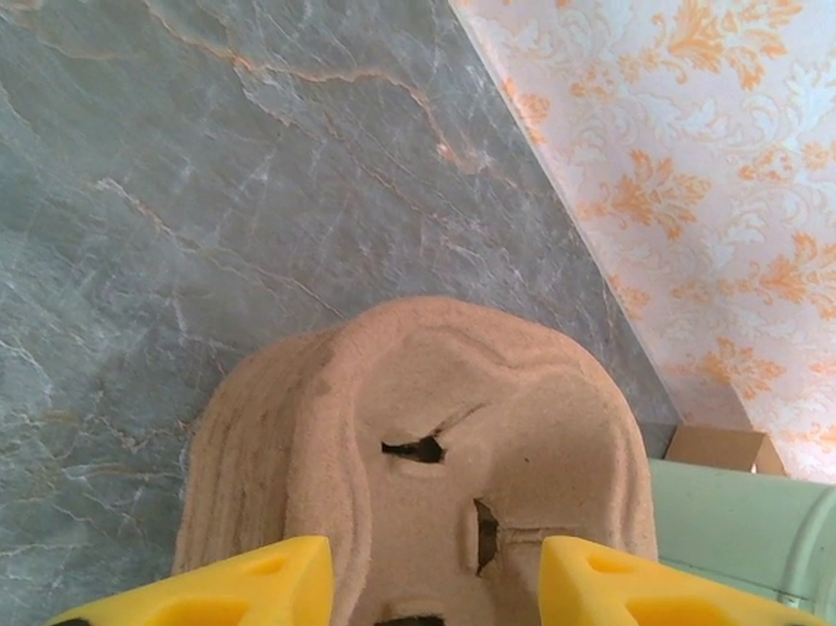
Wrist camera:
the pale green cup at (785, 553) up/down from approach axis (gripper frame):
62 mm down
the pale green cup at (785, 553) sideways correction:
109 mm to the right
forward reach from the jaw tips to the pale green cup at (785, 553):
64 mm
